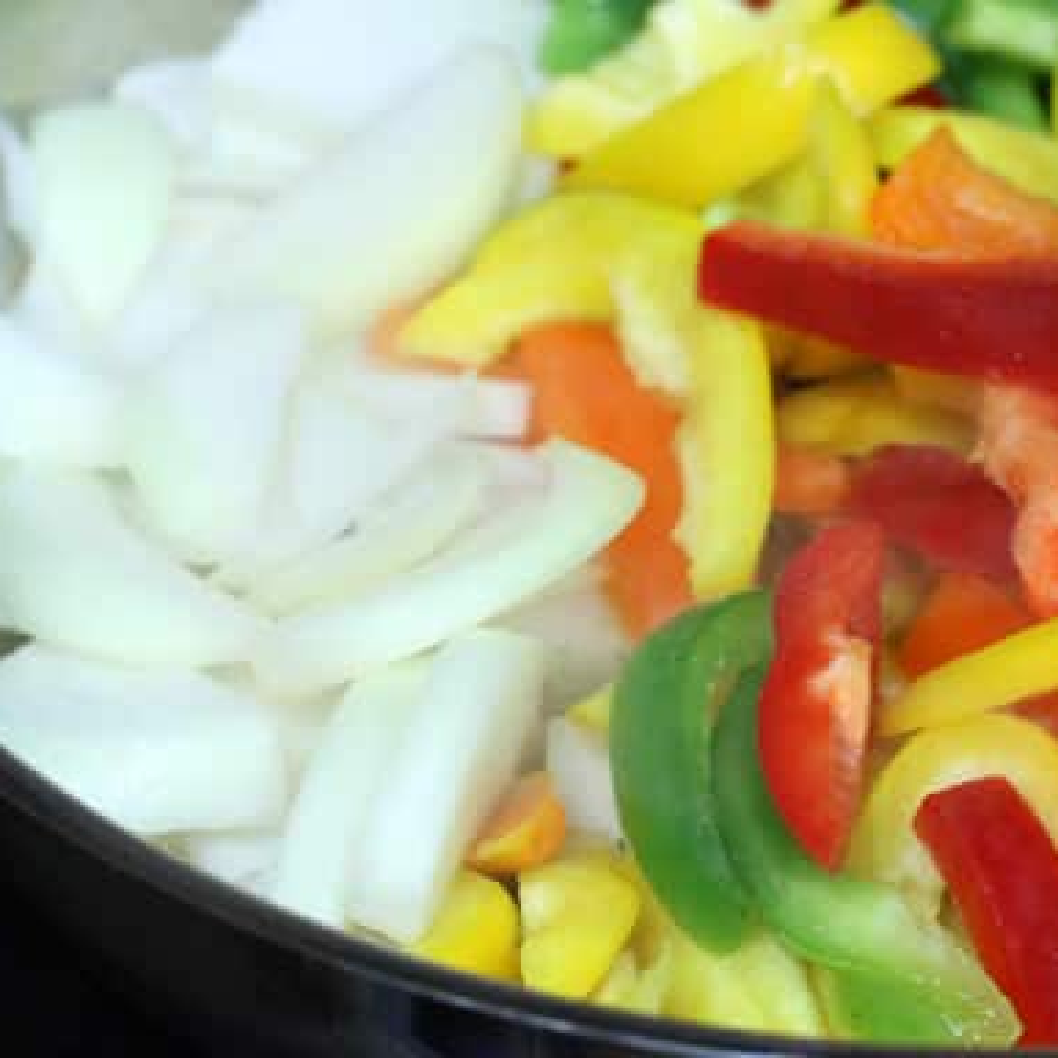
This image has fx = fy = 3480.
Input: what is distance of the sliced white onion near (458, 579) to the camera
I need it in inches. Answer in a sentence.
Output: The depth of the sliced white onion near (458, 579) is 17.1 in.
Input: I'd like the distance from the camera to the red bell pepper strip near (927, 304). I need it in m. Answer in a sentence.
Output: The distance between the lens and the red bell pepper strip near (927, 304) is 0.452 m.
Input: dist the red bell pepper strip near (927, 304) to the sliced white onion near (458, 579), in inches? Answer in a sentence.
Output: A string stretched from the red bell pepper strip near (927, 304) to the sliced white onion near (458, 579) would measure 2.8 in.
